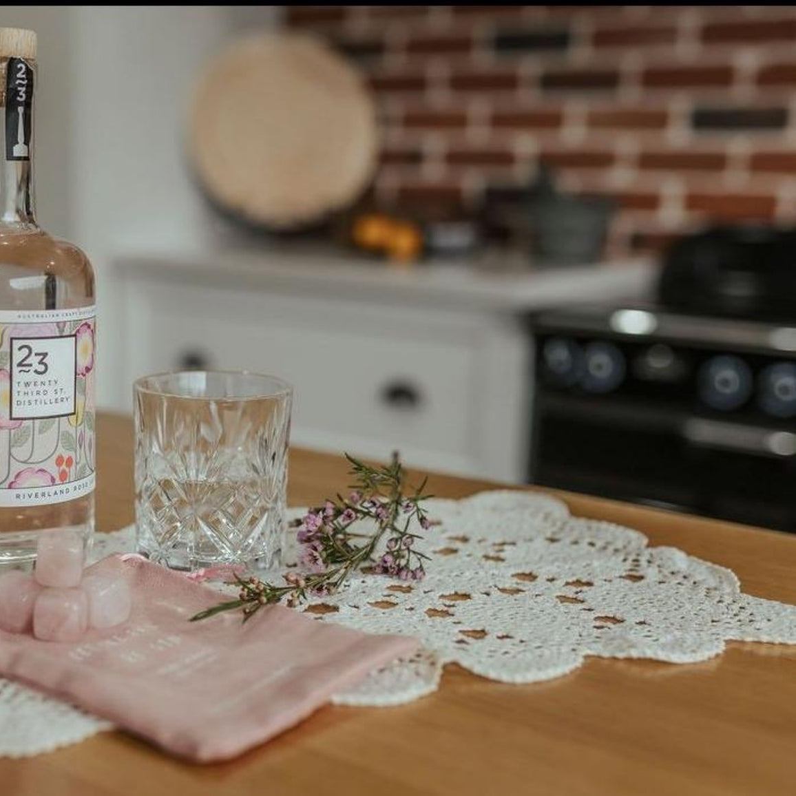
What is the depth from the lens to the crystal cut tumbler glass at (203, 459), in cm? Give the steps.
Edges: (213, 370), (213, 566)
True size across the view ≈ 12.6 cm
Size in pixels = 566 - 370 = 196 px
Focal length ≈ 1260 px
Depth = focal length * true size / size in pixels = 1260 * 12.6 / 196 = 81.0 cm
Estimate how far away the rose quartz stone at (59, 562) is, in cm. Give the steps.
Edges: (60, 529), (60, 588)
True size across the view ≈ 3.2 cm
Size in pixels = 588 - 529 = 59 px
Depth = focal length * true size / size in pixels = 1260 * 3.2 / 59 = 68.3 cm
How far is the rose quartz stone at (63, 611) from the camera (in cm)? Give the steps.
Edges: (32, 616), (88, 616)
True size across the view ≈ 3.0 cm
Size in pixels = 88 - 32 = 56 px
Depth = focal length * true size / size in pixels = 1260 * 3.0 / 56 = 67.5 cm
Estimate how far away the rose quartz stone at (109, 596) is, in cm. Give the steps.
Edges: (106, 570), (106, 629)
True size across the view ≈ 3.2 cm
Size in pixels = 629 - 570 = 59 px
Depth = focal length * true size / size in pixels = 1260 * 3.2 / 59 = 68.3 cm
